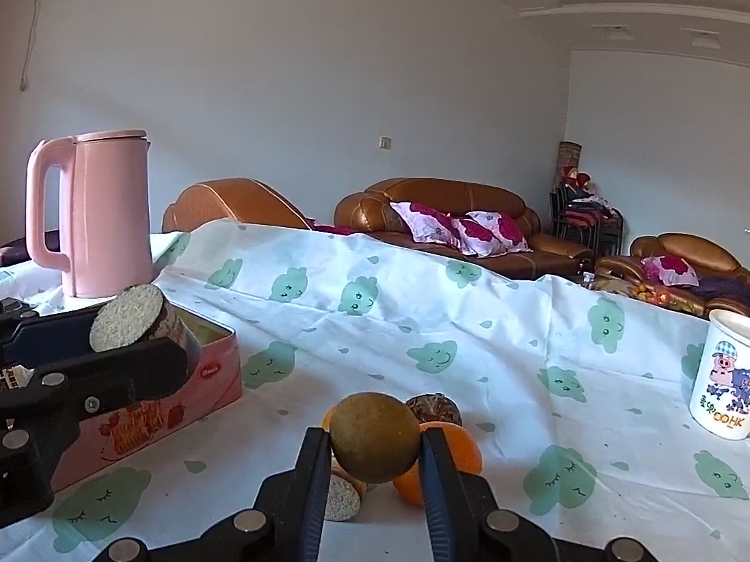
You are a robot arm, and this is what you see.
the round brownish-green fruit @ 375,430 distance from viewpoint:
11 cm
distance from camera to the smooth round orange @ 466,455:
20 cm
